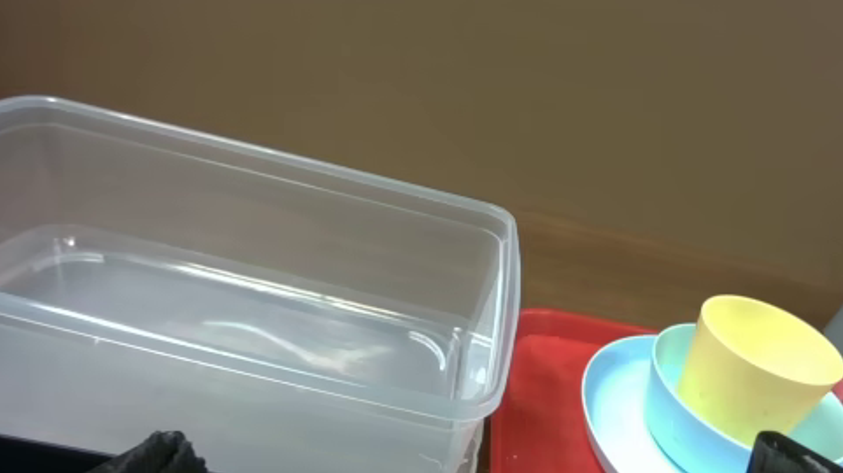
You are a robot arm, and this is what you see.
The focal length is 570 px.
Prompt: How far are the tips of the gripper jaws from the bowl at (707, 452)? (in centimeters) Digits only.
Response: 26.4

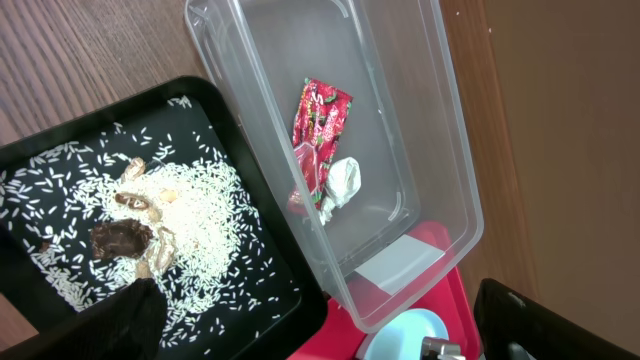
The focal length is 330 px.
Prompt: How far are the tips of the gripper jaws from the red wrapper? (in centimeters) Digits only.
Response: 26.4

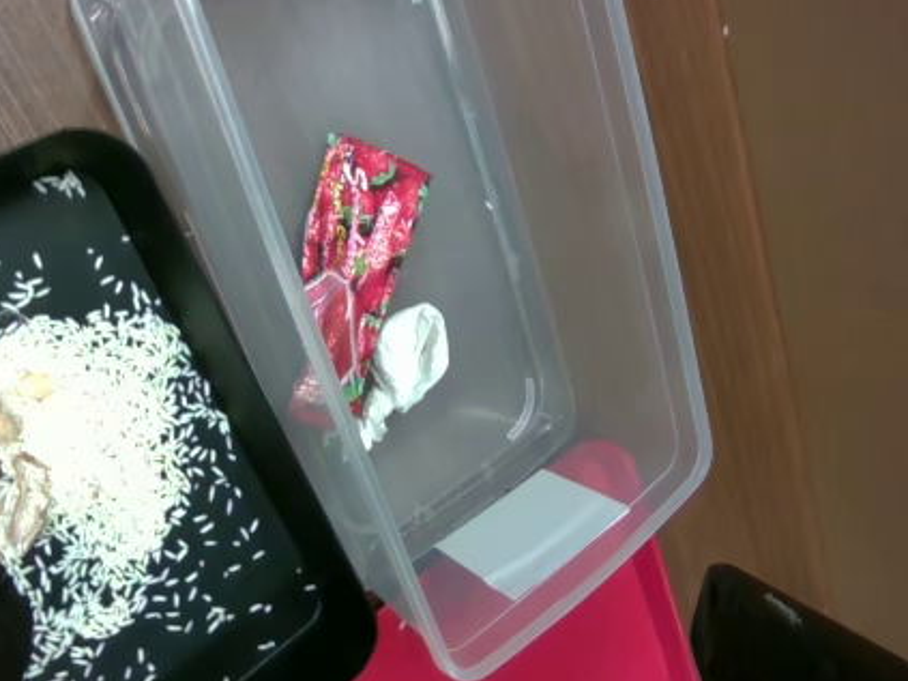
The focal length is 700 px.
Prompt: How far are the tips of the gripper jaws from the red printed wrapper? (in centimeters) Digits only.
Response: 26.4

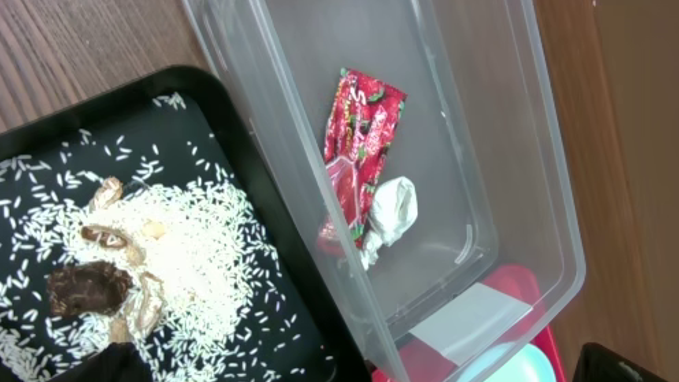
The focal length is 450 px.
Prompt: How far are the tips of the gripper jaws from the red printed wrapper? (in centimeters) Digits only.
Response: 26.4

